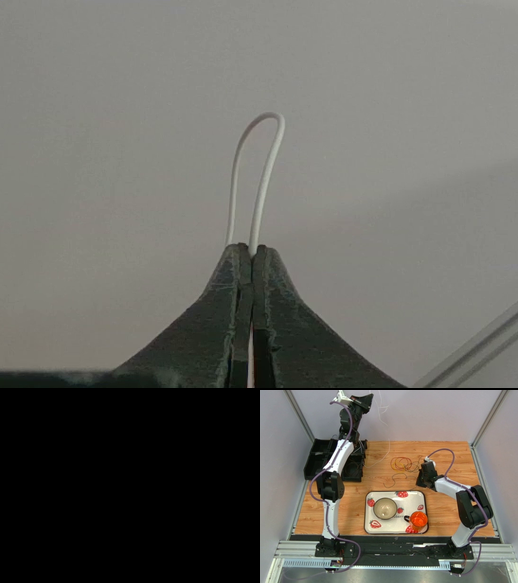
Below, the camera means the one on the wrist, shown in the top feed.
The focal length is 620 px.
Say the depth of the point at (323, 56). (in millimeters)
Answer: Around 318 millimeters
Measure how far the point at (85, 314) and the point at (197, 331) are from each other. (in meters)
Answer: Around 0.292 meters
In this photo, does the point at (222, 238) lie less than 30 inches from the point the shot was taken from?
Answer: Yes
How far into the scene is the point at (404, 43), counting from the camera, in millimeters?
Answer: Around 342 millimeters
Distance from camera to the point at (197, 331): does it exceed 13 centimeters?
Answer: No
